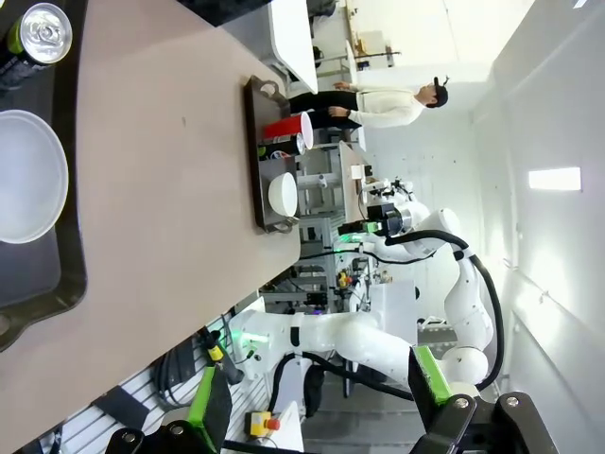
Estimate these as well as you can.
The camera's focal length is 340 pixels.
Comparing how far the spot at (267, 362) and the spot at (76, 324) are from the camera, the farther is the spot at (267, 362).
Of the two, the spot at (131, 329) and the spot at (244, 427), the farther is the spot at (244, 427).
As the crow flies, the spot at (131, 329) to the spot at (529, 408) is 486 millimetres.
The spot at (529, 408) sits 76 millimetres from the camera.
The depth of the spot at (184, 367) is 696 millimetres.
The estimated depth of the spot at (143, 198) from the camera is 480 millimetres.
